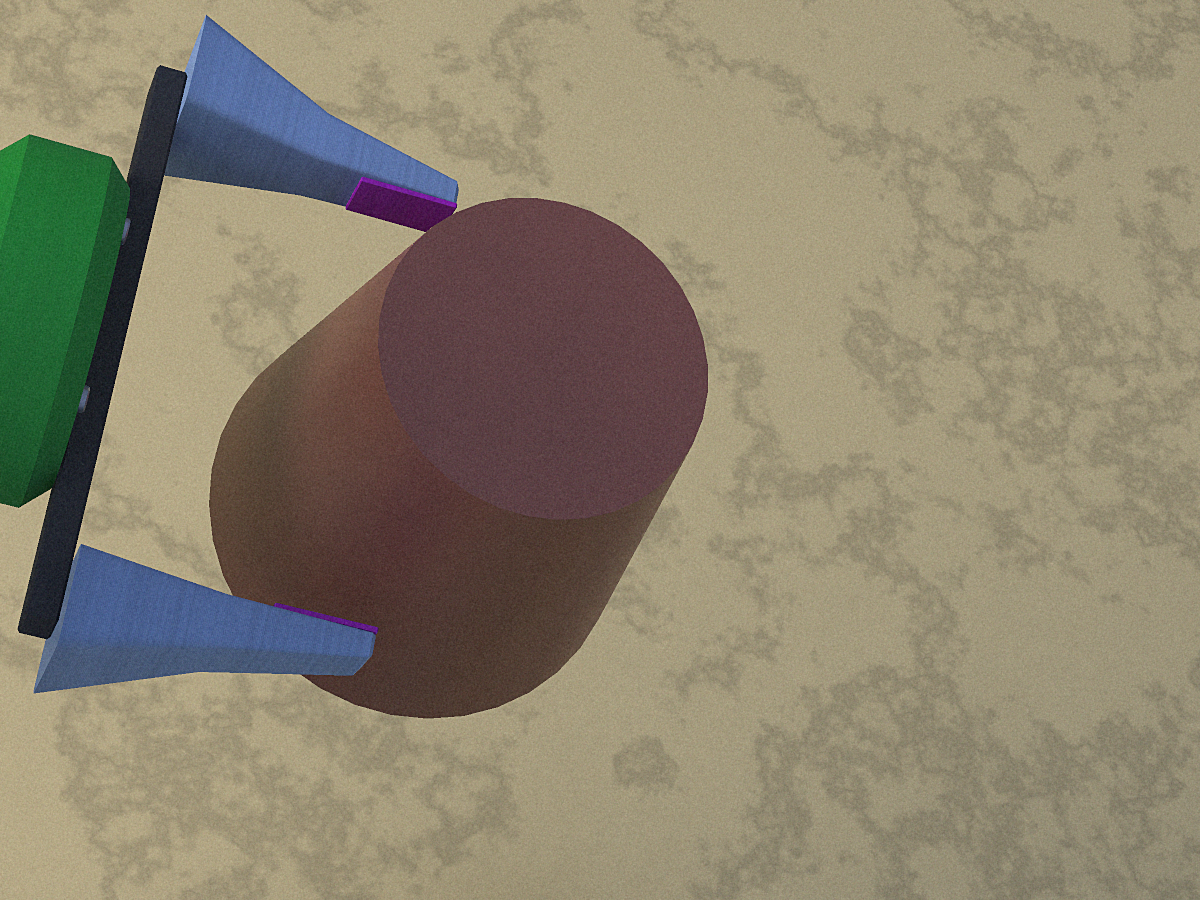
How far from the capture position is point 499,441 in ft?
1.489

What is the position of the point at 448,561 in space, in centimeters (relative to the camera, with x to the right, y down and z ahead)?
(-2.7, 2.0, 46.9)

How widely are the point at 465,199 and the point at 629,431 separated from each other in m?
0.468

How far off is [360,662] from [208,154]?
0.345 feet

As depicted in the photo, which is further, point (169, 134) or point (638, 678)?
point (638, 678)

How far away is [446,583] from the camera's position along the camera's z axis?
47.5cm

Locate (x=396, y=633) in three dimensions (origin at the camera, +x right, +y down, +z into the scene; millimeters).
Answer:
(-38, 35, 495)

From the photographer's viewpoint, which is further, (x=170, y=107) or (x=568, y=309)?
(x=170, y=107)

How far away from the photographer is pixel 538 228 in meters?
0.470

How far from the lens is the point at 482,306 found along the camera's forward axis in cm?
46.2

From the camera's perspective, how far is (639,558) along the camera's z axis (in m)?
0.866

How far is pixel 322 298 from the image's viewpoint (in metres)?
0.882

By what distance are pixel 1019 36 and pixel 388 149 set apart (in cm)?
58.1

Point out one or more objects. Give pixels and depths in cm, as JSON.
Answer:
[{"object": "cup", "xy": [466, 453], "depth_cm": 45.1}]

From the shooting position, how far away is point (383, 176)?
0.505m

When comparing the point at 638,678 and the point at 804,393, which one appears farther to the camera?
the point at 804,393

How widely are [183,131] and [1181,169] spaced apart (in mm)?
614

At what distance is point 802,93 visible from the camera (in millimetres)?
991
